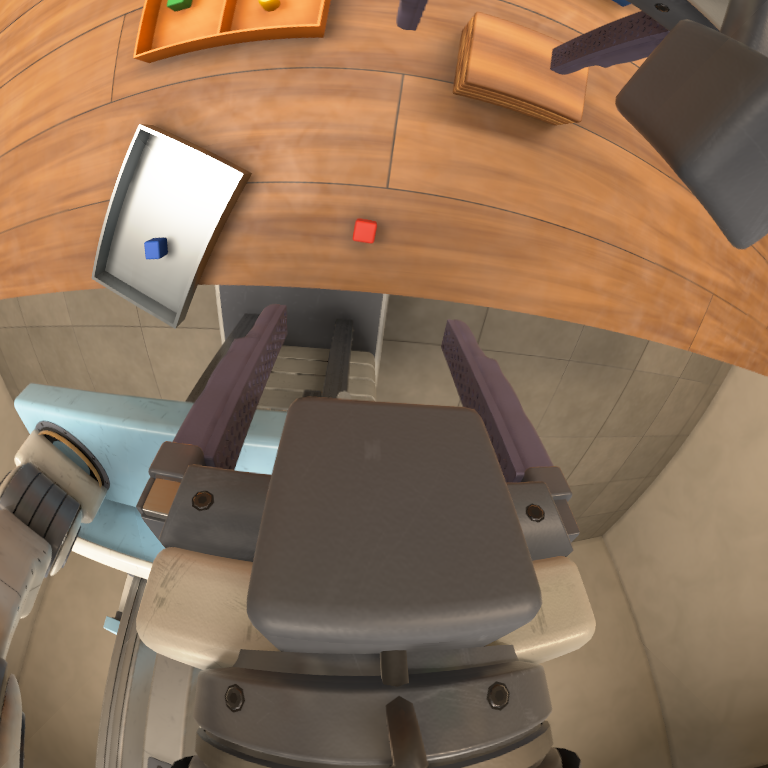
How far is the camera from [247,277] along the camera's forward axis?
376 millimetres

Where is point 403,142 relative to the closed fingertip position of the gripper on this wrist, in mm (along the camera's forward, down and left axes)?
(128, -232, -30)

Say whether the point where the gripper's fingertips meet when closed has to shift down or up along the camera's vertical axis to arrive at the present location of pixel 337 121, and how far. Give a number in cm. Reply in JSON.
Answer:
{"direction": "up", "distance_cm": 25.2}

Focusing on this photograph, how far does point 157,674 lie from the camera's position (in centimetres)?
19.3

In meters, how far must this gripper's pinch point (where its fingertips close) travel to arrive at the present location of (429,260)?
0.251

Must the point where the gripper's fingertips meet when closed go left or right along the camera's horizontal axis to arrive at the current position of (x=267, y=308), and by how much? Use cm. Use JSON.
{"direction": "left", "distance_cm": 4.7}

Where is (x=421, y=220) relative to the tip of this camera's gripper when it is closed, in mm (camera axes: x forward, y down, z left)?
(182, -158, -52)

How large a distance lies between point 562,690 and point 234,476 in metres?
3.109

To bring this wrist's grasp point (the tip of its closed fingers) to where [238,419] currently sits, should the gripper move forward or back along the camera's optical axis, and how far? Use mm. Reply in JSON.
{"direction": "back", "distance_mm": 69}

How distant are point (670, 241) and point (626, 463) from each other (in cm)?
228.7

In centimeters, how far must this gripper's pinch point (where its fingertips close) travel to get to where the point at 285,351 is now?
92.2

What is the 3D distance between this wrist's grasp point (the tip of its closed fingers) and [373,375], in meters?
0.831

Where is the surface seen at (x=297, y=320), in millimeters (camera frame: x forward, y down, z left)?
(1013, -201, 274)

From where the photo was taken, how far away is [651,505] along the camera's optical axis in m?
2.181

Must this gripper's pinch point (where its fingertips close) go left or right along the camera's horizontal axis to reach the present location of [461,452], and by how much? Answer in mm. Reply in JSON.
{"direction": "right", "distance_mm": 20}

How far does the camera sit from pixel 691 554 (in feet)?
5.203

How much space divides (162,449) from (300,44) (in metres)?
0.408

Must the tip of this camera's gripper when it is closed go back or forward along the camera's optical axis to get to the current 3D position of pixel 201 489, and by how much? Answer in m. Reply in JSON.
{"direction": "back", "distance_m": 0.109}

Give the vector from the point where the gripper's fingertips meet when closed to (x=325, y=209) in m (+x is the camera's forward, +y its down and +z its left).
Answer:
(0.170, -0.168, 0.057)

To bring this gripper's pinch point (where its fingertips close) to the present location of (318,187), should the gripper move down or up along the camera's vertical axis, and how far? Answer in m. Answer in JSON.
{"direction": "up", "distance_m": 0.189}
